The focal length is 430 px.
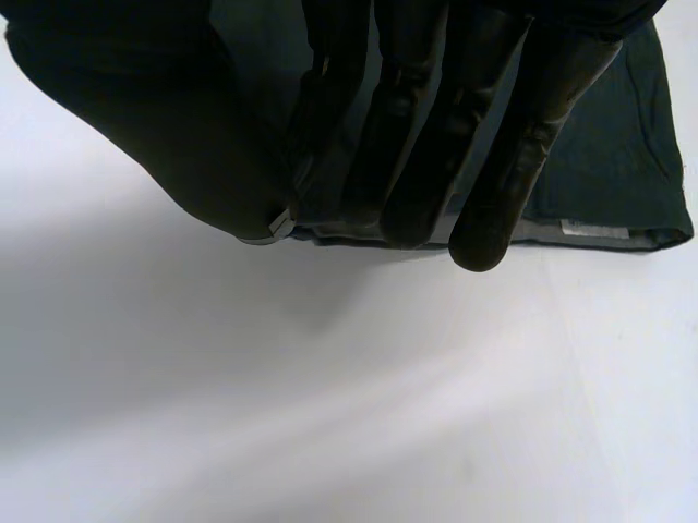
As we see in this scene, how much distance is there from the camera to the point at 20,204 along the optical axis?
0.21 metres

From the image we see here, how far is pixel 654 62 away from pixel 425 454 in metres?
0.37

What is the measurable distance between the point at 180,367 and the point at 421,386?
13.5 centimetres

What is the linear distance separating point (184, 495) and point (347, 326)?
117 mm

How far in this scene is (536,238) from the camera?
0.30 meters

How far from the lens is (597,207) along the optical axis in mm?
312

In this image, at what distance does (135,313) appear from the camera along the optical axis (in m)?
0.22

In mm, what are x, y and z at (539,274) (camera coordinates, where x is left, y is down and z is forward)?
(-136, 11, 301)

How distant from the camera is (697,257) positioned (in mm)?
374

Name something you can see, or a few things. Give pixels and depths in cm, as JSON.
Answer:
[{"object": "small label", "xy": [594, 229], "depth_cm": 31.4}]

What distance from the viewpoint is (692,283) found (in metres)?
0.36

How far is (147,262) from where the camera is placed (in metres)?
0.23

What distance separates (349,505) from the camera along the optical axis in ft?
0.75

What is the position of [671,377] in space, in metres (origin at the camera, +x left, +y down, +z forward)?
(-0.252, 0.093, 0.329)

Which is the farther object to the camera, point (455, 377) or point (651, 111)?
point (651, 111)

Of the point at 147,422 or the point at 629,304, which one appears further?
the point at 629,304

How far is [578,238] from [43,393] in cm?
34.2
